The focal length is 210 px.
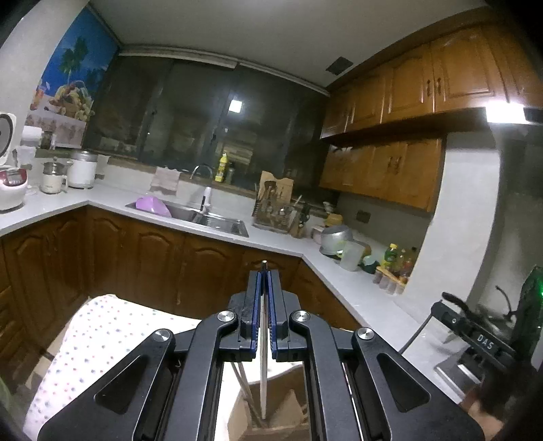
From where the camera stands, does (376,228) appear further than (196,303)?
Yes

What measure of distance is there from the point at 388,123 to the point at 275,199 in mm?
967

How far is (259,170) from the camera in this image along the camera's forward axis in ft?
5.965

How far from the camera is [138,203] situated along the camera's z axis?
1.206m

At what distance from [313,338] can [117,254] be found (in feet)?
4.545

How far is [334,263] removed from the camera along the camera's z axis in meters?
1.232

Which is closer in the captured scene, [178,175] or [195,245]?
[195,245]

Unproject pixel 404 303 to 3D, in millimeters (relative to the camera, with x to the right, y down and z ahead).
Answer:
(672, 377, 765)

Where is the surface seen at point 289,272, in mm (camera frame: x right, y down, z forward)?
(178, 315, 1302)

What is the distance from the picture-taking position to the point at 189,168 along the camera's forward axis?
1707mm

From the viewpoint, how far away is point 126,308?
0.425m

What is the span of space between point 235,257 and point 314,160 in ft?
4.050

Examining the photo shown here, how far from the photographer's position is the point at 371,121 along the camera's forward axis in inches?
41.92

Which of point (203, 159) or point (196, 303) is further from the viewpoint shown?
point (203, 159)

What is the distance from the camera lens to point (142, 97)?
1.495 metres

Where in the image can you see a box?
(271, 417)

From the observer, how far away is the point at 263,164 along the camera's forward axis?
5.968 ft

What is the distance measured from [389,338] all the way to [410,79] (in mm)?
1242
